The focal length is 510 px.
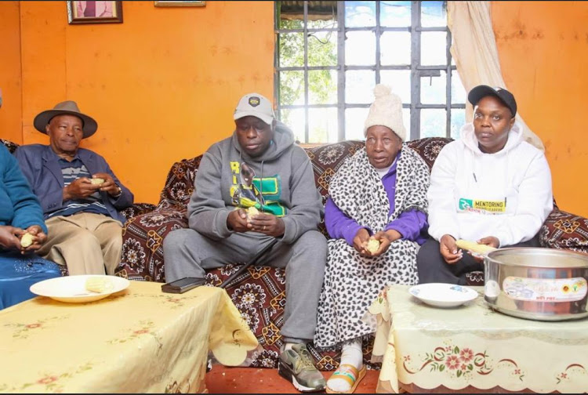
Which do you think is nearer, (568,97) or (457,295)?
(457,295)

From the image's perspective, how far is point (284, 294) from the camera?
2.56 meters

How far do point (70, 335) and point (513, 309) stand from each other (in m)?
1.17

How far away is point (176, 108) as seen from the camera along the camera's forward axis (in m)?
3.86

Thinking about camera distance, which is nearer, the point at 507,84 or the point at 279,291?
the point at 279,291

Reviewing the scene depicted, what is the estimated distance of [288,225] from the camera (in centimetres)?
251

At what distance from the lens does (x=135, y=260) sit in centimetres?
274

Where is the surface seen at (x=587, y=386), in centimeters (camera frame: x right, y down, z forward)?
(78, 50, 136)

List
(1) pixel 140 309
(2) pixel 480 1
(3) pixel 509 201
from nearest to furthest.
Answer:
(1) pixel 140 309, (3) pixel 509 201, (2) pixel 480 1

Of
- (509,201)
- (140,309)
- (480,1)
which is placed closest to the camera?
(140,309)

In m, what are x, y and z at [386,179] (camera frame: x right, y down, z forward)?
(0.49, -0.10, 2.72)

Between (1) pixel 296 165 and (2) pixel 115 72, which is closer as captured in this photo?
(1) pixel 296 165

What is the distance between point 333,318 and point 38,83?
3005 millimetres

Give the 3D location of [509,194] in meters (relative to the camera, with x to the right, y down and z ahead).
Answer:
(1.07, -0.01, 2.54)

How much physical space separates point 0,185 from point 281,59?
221cm

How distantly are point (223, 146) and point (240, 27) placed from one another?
1.31 metres

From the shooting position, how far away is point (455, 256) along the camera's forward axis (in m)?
2.26

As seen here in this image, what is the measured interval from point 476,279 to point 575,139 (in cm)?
186

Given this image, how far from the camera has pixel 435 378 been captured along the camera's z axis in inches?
53.4

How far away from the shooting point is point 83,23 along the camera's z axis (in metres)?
3.87

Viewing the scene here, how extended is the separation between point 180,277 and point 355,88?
2140mm

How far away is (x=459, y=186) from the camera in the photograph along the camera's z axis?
2.60 metres

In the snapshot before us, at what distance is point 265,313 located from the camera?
2.55m
